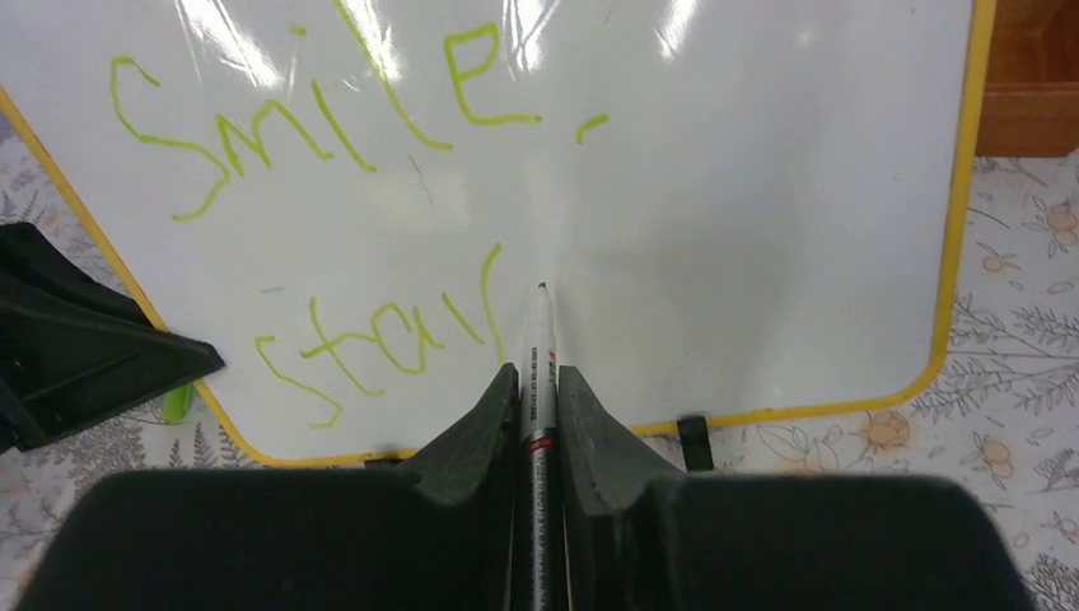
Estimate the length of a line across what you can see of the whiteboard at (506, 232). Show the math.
True size ~ 35.7 cm
Edge pixels: (93, 232), (958, 232)
Size in pixels = 958 - 93 = 865 px
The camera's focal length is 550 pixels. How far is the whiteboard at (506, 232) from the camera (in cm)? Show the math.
Depth = focal length * true size / size in pixels = 550 * 35.7 / 865 = 22.7 cm
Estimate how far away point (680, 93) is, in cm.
19.1
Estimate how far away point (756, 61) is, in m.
0.184
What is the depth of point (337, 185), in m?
0.218
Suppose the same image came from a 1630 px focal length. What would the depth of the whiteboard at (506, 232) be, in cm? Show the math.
Depth = focal length * true size / size in pixels = 1630 * 35.7 / 865 = 67.3 cm
